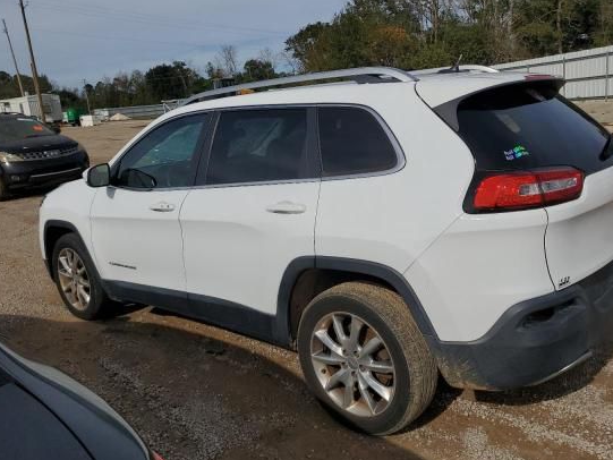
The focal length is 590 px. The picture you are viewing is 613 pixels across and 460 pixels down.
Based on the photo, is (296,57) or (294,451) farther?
(296,57)

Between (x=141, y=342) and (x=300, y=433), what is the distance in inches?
70.9

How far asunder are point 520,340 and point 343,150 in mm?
1272

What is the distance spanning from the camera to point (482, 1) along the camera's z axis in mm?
39881

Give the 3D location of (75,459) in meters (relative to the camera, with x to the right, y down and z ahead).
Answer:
(-0.60, 0.60, 1.53)

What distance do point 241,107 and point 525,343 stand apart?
2.15 meters

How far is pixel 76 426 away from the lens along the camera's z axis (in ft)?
5.48

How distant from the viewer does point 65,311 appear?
5.24 metres

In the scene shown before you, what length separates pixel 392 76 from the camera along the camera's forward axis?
3068 millimetres

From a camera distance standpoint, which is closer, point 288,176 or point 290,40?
point 288,176

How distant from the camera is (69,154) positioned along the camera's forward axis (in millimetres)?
11916

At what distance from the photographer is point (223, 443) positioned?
309cm

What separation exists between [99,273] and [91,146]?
19.4 metres

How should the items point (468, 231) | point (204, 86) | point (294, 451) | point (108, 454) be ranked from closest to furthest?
point (108, 454), point (468, 231), point (294, 451), point (204, 86)

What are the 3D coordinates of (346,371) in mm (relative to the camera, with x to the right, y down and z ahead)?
(206, 732, 3035)

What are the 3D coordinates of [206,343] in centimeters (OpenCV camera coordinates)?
(-73, 84, 431)

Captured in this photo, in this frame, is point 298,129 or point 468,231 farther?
point 298,129

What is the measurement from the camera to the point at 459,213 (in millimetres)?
2537

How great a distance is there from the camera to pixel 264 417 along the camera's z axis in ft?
10.8

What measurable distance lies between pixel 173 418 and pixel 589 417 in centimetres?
226

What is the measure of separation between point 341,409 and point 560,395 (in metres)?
1.25

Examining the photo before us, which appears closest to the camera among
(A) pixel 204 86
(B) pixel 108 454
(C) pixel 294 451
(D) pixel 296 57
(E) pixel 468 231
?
(B) pixel 108 454

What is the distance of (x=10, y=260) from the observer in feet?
23.6
